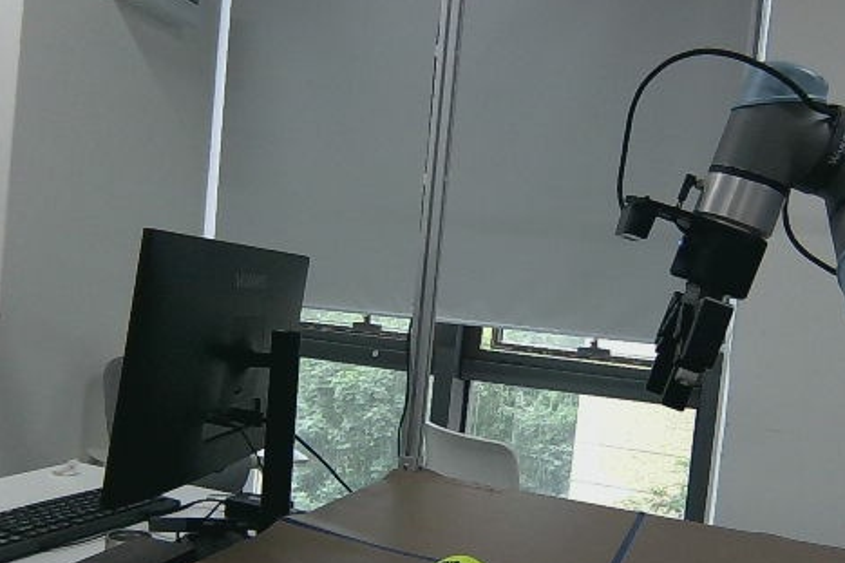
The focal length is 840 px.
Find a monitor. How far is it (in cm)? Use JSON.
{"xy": [205, 399], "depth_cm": 109.5}
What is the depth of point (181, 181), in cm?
271.0
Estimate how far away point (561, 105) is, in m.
2.53
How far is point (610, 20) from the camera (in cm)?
248.0
